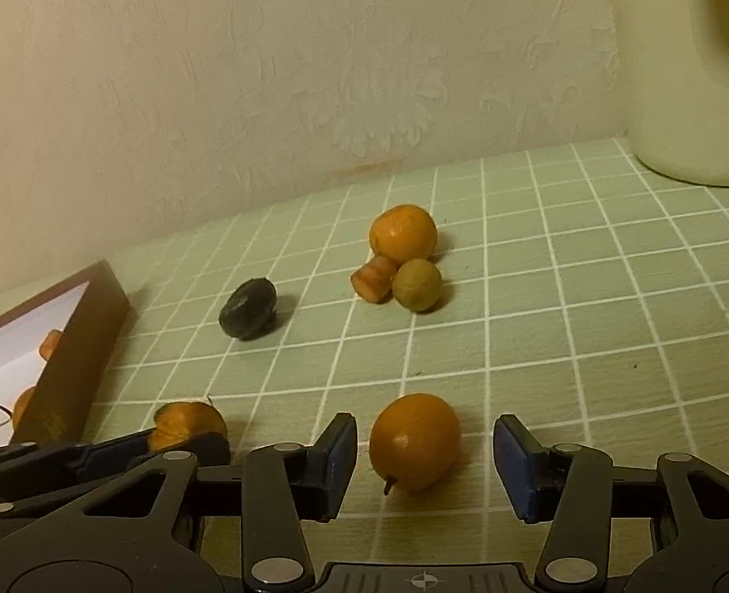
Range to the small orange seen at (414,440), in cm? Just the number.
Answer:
15.9
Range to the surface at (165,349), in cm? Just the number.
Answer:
31.3
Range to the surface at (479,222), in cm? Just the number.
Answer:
31.0
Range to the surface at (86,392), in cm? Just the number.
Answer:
28.7
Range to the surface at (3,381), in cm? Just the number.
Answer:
36.8
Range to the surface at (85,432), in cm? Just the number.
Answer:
26.7
